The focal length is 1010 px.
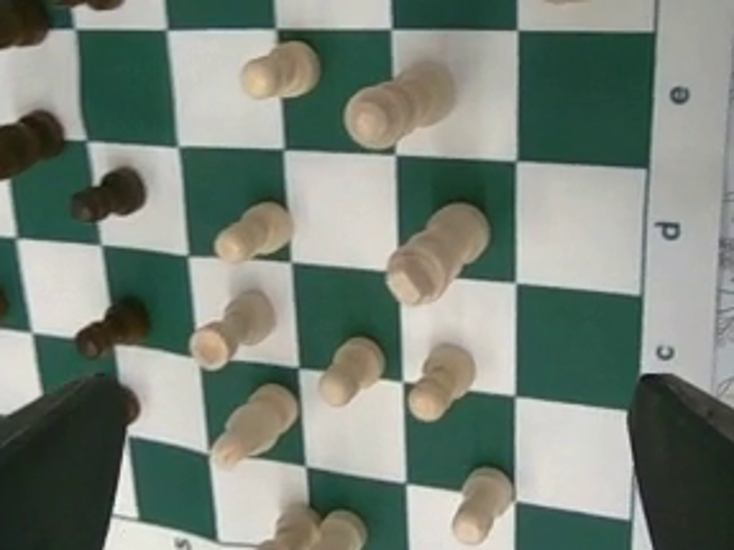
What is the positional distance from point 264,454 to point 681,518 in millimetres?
244

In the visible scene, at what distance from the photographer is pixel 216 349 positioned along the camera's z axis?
12.27 inches

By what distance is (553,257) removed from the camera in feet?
0.962

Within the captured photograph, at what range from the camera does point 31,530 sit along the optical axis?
113 millimetres

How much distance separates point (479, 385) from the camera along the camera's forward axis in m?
0.316

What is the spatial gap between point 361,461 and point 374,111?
0.139 metres

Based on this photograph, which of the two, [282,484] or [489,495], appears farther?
[282,484]

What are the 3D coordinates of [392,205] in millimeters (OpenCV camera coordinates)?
(8, -21, 307)

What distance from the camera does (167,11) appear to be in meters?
0.314

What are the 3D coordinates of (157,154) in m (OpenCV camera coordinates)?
(-0.069, -0.040, 0.332)

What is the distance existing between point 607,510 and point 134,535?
18.6 centimetres

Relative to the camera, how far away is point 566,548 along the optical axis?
322 millimetres

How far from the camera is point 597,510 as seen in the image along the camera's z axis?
31.4cm

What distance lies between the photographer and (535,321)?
0.302m

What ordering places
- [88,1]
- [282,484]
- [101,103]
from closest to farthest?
[88,1], [101,103], [282,484]

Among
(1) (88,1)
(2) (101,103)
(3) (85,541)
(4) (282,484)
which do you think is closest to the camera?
(3) (85,541)

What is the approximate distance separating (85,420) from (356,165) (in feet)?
0.610

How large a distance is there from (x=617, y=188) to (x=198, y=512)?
0.199 meters

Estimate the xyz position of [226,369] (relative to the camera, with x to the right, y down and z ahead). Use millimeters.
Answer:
(-49, 33, 349)

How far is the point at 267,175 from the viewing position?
1.050ft

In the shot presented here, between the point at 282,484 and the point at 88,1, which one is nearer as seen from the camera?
the point at 88,1

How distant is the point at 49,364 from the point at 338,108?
16.0cm
